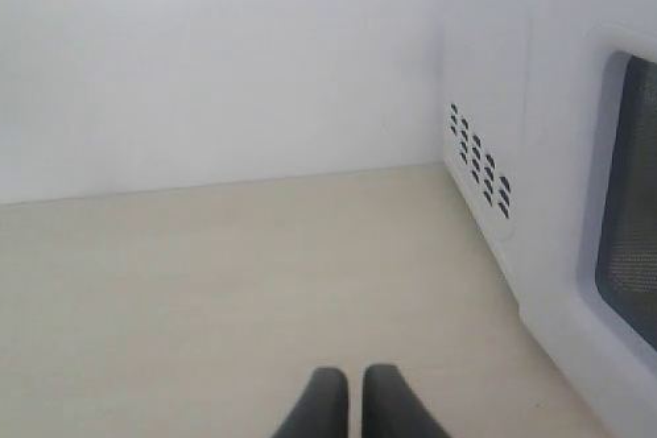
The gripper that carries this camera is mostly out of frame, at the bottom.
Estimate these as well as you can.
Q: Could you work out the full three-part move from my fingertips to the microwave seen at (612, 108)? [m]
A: 0.117 right / 0.033 up / 0.208 forward
